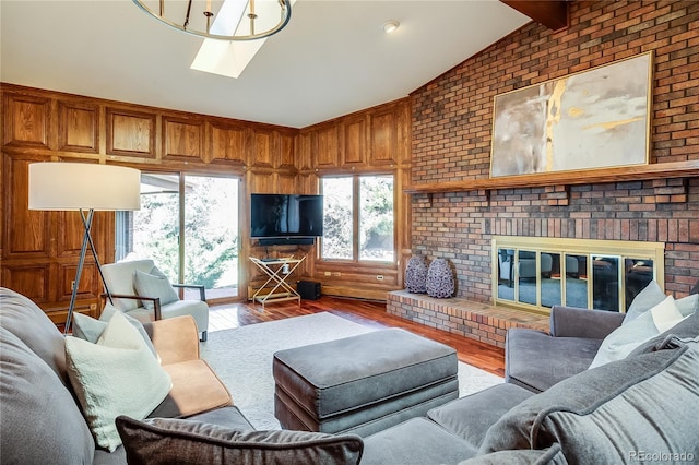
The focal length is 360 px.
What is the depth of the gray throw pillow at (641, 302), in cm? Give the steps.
Edge pixels: (621, 324), (660, 286)
Physical size ≈ 29.5 cm
Size in pixels = sqrt((660 - 621)^2 + (324 - 286)^2) = 54 px
Depth = focal length * physical size / size in pixels = 360 * 29.5 / 54 = 196.7 cm
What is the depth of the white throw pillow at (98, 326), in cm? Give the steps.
Edge pixels: (71, 325), (155, 347)
Physical size ≈ 36.6 cm
Size in pixels = sqrt((155 - 71)^2 + (347 - 325)^2) = 87 px
Depth = focal length * physical size / size in pixels = 360 * 36.6 / 87 = 151.4 cm
